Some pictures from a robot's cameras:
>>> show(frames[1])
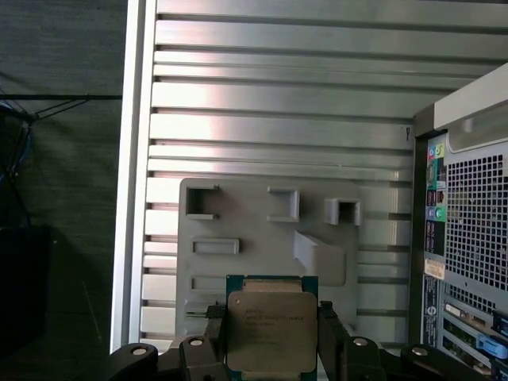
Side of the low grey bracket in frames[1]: right.
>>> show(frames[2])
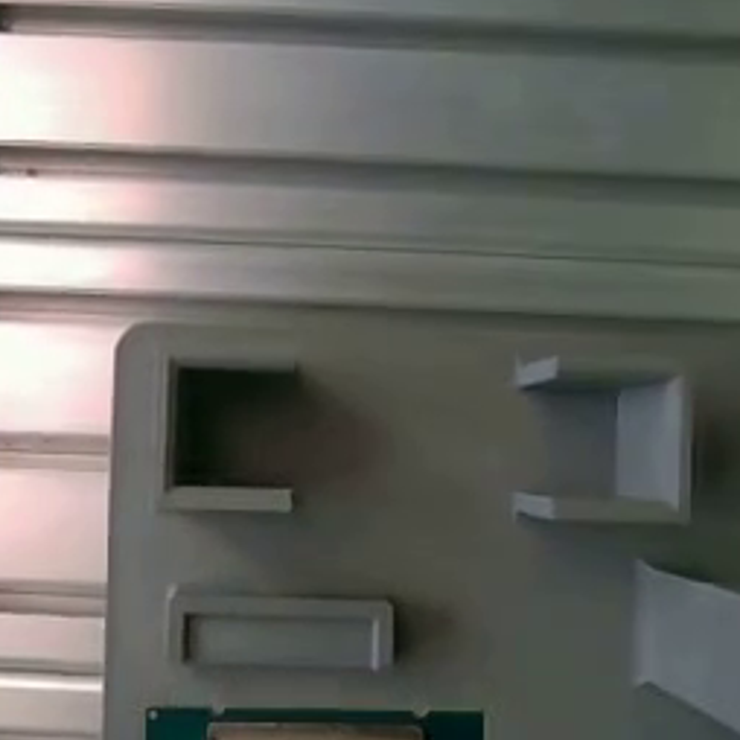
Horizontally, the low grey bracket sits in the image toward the left.
